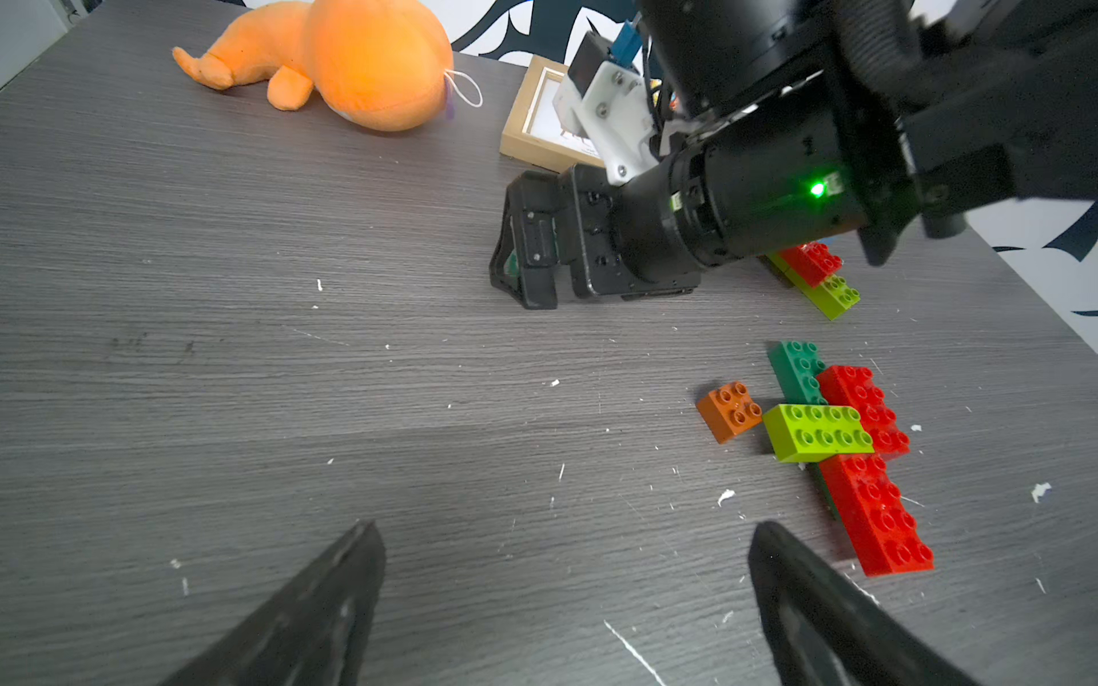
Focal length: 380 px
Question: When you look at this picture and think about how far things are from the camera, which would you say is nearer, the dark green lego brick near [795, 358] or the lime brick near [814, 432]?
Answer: the lime brick

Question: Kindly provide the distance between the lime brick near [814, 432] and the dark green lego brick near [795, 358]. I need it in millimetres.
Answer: about 79 mm

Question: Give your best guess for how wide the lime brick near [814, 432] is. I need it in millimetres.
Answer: about 35 mm

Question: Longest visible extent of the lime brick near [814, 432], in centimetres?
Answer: about 6.7 cm

